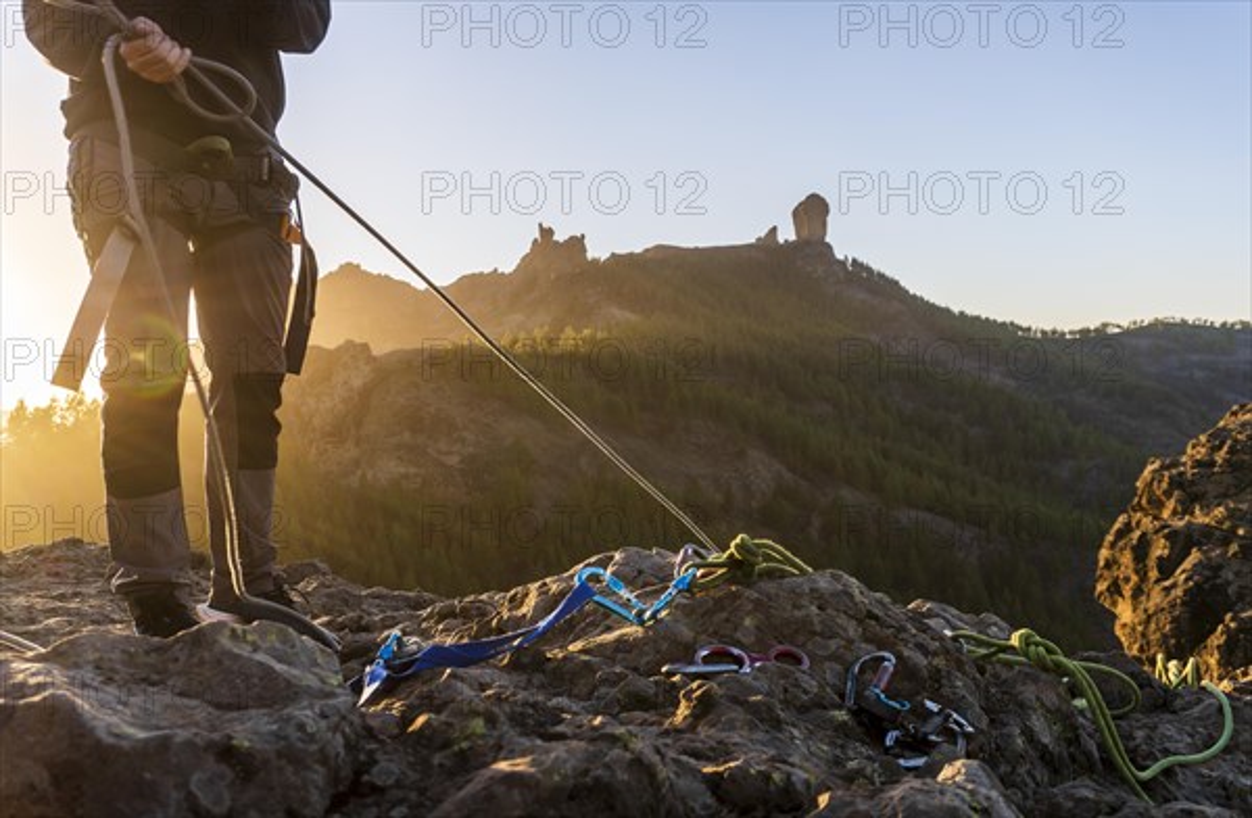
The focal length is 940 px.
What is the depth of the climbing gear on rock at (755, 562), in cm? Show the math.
Opposite edges: (681, 573), (797, 556)
True span ≈ 35.8 cm
Span in the image = √((797 - 681)² + (573 - 556)²) = 117 px
Distance from the camera = focal length × true span / span in the image = 940 × 35.8 / 117 = 287.6 cm
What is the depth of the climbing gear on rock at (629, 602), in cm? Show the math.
Opposite edges: (573, 585), (692, 588)
True span ≈ 35.4 cm
Span in the image = √((692 - 573)² + (588 - 585)²) = 119 px
Distance from the camera = focal length × true span / span in the image = 940 × 35.4 / 119 = 279.6 cm
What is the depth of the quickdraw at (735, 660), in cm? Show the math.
Opposite edges: (662, 667), (808, 658)
True span ≈ 39.3 cm
Span in the image = √((808 - 662)² + (667 - 658)²) = 146 px
Distance from the camera = focal length × true span / span in the image = 940 × 39.3 / 146 = 253.0 cm
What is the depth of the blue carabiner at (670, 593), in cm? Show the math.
Opposite edges: (643, 619), (697, 571)
True span ≈ 21.2 cm
Span in the image = √((697 - 643)² + (619 - 571)²) = 72 px
Distance from the camera = focal length × true span / span in the image = 940 × 21.2 / 72 = 276.8 cm
